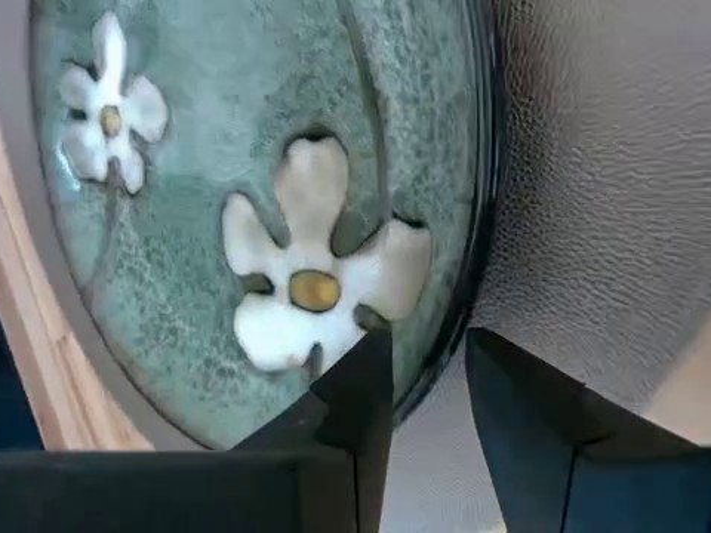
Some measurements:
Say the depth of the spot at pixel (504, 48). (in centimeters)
Maybe 11.1 centimeters.

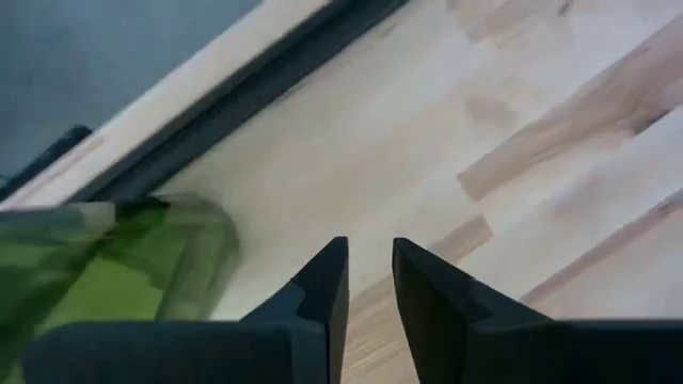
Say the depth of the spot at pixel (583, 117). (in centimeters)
Maybe 20.1 centimeters.

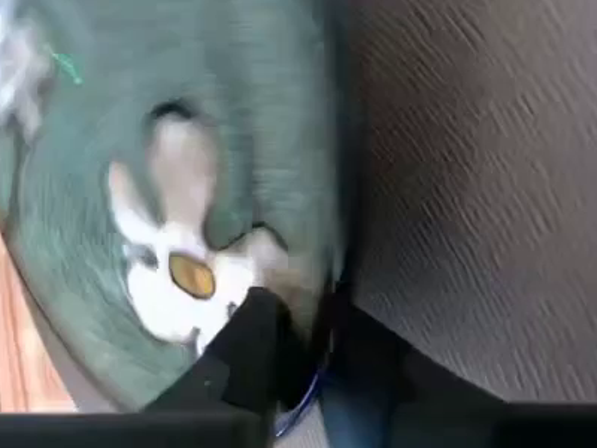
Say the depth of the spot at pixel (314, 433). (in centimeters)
Maybe 12.2 centimeters.

